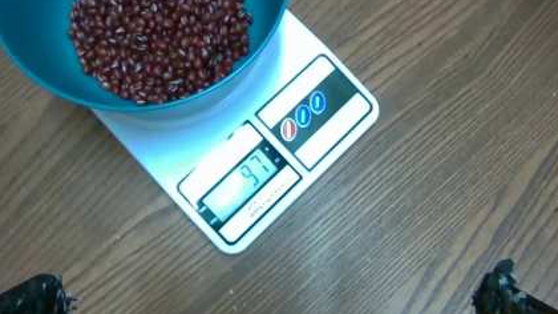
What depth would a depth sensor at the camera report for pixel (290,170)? Approx. 30.0 cm
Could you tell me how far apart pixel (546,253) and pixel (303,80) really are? Approx. 21.5 cm
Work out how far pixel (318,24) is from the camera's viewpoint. Approx. 33.9 cm
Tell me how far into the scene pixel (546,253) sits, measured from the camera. Approx. 31.1 cm
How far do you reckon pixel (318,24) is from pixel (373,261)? Approx. 18.4 cm
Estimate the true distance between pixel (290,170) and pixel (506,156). Approx. 16.6 cm
